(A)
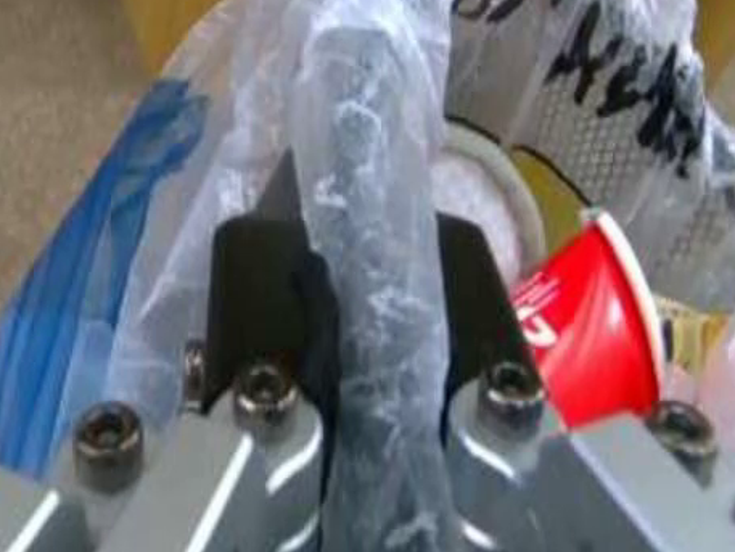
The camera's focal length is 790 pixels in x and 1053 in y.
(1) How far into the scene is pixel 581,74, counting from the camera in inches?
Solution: 7.8 inches.
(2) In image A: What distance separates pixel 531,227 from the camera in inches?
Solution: 7.6 inches.
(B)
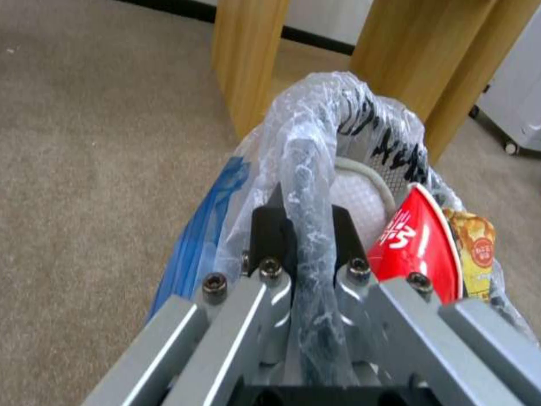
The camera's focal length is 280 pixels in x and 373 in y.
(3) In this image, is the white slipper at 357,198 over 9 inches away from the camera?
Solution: No.
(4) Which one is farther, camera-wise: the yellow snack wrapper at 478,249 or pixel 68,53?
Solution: Pixel 68,53.
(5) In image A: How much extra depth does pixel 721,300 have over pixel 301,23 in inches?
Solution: 4.5 inches.
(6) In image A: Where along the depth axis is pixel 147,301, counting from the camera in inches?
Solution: 5.1 inches.
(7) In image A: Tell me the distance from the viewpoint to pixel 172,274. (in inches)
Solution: 5.1 inches.
